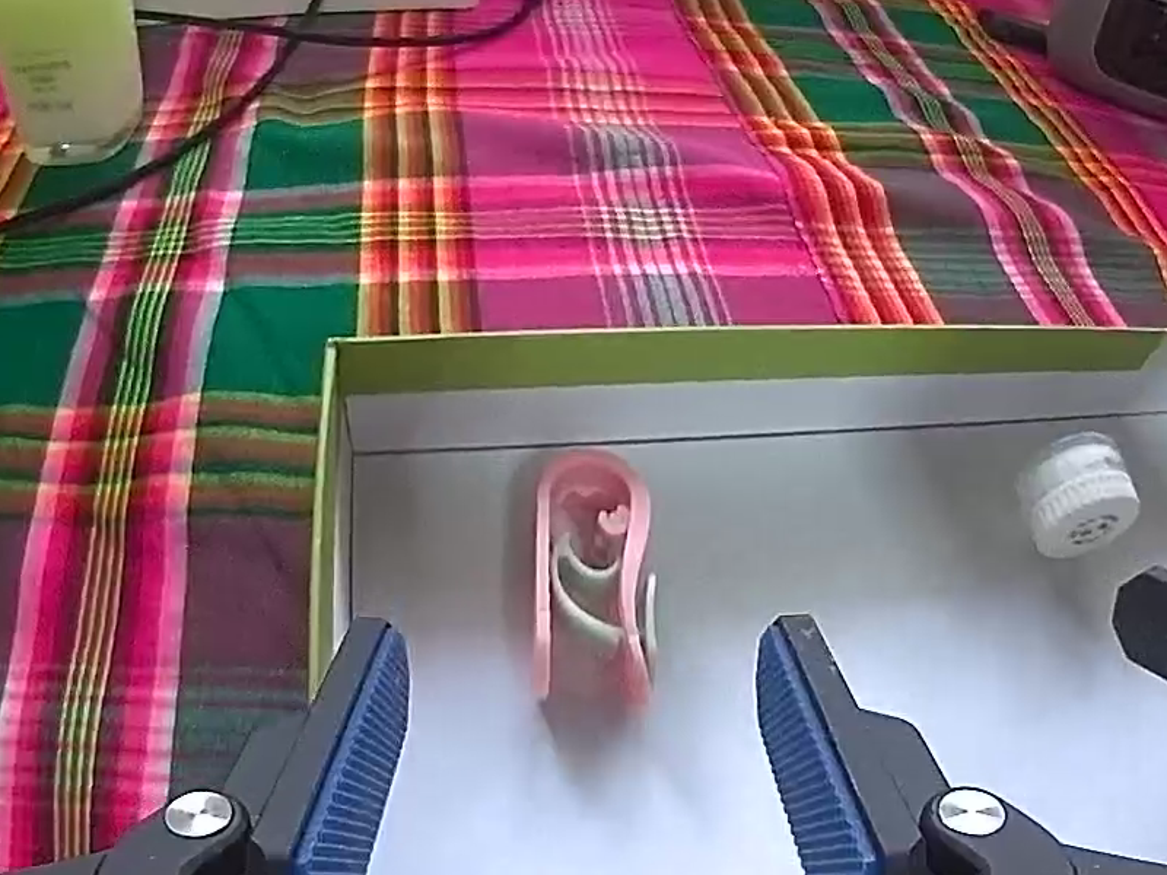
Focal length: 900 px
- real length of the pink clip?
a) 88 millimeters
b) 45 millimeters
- b
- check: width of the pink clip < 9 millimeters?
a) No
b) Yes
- a
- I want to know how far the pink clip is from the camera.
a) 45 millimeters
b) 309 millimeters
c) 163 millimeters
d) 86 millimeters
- c
